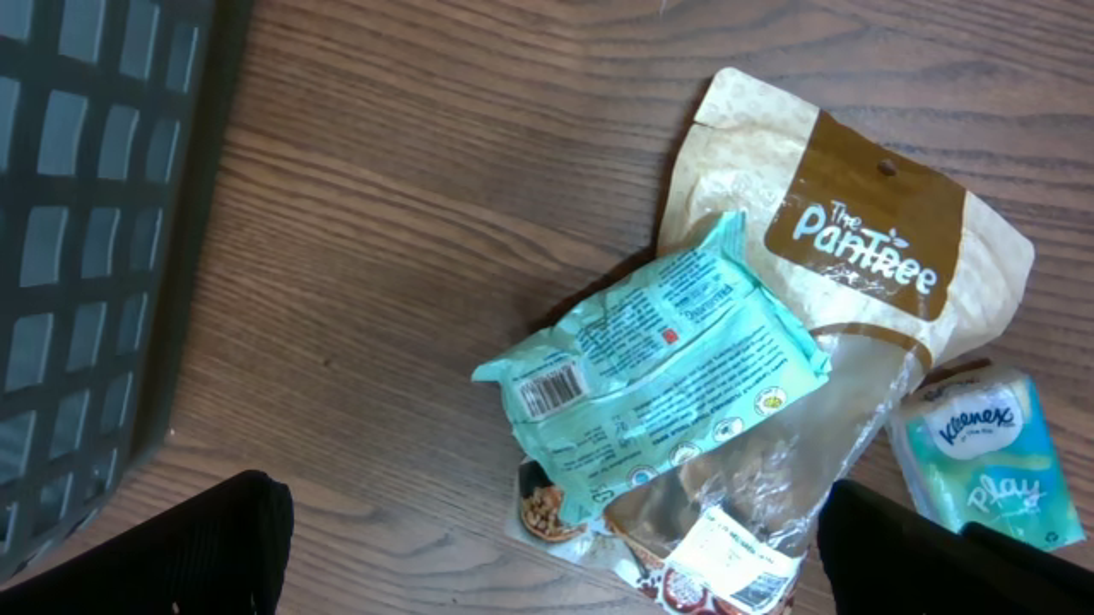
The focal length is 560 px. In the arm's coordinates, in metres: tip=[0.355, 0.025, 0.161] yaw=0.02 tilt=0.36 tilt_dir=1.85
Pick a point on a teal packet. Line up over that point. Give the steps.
Teal packet: at (677, 357)
Where the gripper would land: (577, 356)
Offset right in the picture ≈ 0.039 m
Offset up in the picture ≈ 0.002 m
Picture right, in the arm's axes = (cos(yaw), sin(yaw)) = (cos(0.02), sin(0.02)) = (1.000, 0.020)
Picture up, in the arm's axes = (-sin(yaw), cos(yaw)) = (-0.020, 1.000)
Move = offset right · picture right + offset up · picture up = 0.039 · (1.000, 0.020) + 0.002 · (-0.020, 1.000) = (0.039, 0.003) m
Target = tip + move = (0.355, 0.025) + (0.039, 0.003) = (0.394, 0.028) m
Length of the move = √(0.039² + 0.003²) = 0.039 m
Lined up to begin with (within 0.02 m)? 0.039 ≥ 0.02, so no
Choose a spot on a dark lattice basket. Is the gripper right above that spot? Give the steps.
Dark lattice basket: at (120, 67)
Where the gripper would land: (577, 356)
Offset right in the picture ≈ -0.152 m
Offset up in the picture ≈ 0.103 m
Picture right, in the arm's axes = (cos(yaw), sin(yaw)) = (cos(0.02), sin(0.02)) = (1.000, 0.020)
Picture up, in the arm's axes = (-sin(yaw), cos(yaw)) = (-0.020, 1.000)
Move = offset right · picture right + offset up · picture up = -0.152 · (1.000, 0.020) + 0.103 · (-0.020, 1.000) = (-0.154, 0.100) m
Target = tip + move = (0.355, 0.025) + (-0.154, 0.100) = (0.201, 0.125) m
Length of the move = √((-0.154)² + 0.100²) = 0.184 m
Lined up (within 0.02 m)? 0.184 ≥ 0.02, so no
